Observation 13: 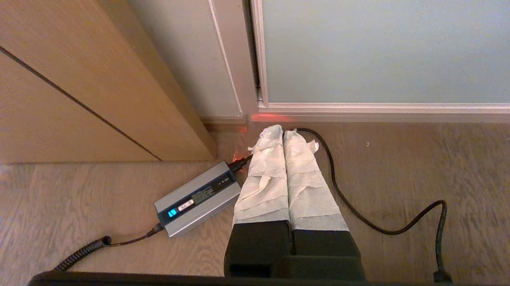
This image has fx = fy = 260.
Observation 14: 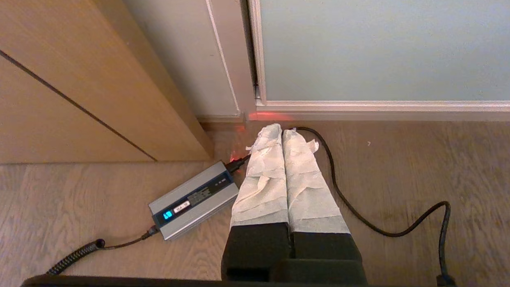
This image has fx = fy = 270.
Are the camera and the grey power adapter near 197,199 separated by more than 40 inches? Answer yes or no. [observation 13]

no

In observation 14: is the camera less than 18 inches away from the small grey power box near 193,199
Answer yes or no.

no

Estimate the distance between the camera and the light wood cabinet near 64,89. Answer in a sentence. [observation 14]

Measured from the camera, the light wood cabinet near 64,89 is 16.1 inches away.

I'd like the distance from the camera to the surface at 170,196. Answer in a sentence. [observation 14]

The surface at 170,196 appears at a camera distance of 26.7 inches.

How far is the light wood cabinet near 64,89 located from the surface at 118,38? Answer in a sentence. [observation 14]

Measured point to point, the light wood cabinet near 64,89 and the surface at 118,38 are 6.9 inches apart.

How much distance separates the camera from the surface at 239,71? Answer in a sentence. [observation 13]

From the lens, the surface at 239,71 is about 22.1 inches away.

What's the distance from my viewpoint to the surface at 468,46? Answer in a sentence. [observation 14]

In camera coordinates, the surface at 468,46 has a depth of 20.2 inches.

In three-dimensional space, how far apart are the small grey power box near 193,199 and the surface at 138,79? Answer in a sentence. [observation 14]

The vector from the small grey power box near 193,199 to the surface at 138,79 has a length of 14.6 inches.

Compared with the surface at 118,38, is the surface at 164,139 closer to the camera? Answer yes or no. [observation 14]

no

